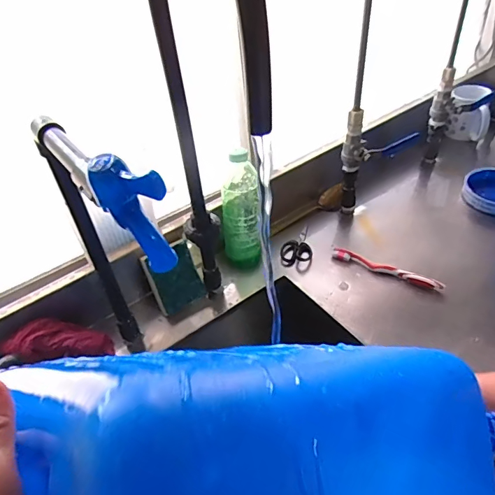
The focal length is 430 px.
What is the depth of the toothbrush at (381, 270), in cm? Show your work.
Edge pixels: (332, 252), (444, 288)
Real size parallel to the image plane ≈ 19.3 cm
Apparent size = √((444 - 332)² + (288 - 252)²) = 118 px
Distance = focal length × real size / apparent size = 430 × 19.3 / 118 = 70.3 cm
